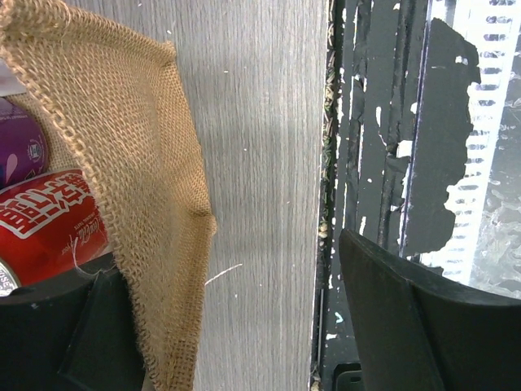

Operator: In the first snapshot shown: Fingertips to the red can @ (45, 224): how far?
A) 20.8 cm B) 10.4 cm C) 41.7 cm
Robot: B) 10.4 cm
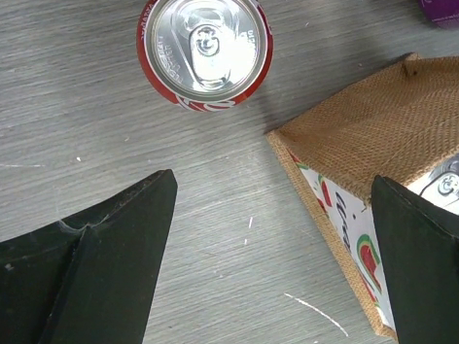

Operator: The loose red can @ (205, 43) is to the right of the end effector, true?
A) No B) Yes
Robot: A) No
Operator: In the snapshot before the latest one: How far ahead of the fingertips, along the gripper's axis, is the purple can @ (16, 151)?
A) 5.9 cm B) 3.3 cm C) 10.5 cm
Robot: A) 5.9 cm
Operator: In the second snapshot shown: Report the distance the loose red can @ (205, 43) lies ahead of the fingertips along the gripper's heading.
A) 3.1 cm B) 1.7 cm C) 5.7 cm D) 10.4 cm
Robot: C) 5.7 cm
